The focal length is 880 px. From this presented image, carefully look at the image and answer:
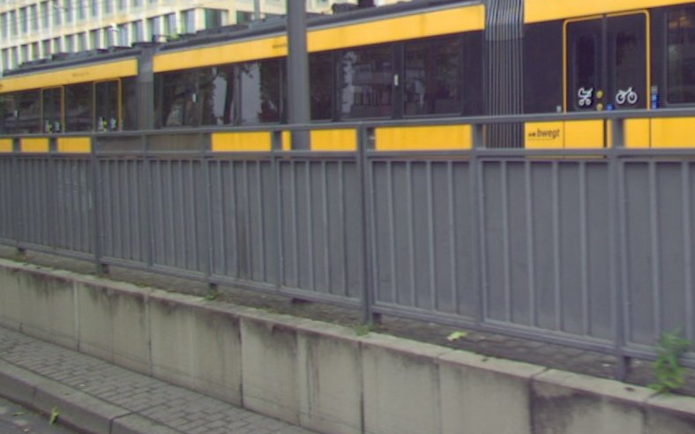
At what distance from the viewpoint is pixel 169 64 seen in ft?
72.5

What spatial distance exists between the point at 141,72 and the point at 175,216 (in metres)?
18.7

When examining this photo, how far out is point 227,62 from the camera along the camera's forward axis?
20099 mm

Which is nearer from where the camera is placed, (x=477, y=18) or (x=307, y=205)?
(x=307, y=205)

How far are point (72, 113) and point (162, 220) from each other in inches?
885

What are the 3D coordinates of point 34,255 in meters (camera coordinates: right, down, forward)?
(-2.35, 0.26, 7.51)

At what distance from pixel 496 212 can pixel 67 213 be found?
13.8 feet

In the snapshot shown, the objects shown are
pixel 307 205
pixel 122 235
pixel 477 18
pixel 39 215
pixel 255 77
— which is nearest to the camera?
pixel 307 205

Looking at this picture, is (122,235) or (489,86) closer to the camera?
(122,235)

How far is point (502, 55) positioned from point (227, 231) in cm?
964

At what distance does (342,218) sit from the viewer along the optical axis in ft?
14.1

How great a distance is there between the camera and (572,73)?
41.3 feet

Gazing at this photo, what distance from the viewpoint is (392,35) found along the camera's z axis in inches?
619

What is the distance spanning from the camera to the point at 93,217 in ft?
21.0

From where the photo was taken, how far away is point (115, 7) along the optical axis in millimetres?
81402

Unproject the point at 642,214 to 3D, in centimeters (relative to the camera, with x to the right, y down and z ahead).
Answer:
(102, 0, 295)

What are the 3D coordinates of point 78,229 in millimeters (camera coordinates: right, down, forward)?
(-1808, 62, 6609)

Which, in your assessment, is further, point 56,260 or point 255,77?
point 255,77

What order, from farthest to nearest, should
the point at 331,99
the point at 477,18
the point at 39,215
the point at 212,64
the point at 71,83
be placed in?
the point at 71,83 > the point at 212,64 > the point at 331,99 > the point at 477,18 > the point at 39,215

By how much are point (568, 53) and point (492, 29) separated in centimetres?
180

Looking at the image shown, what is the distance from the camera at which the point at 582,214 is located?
10.3 feet

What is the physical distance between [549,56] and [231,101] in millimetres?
12793

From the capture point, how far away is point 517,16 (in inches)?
533
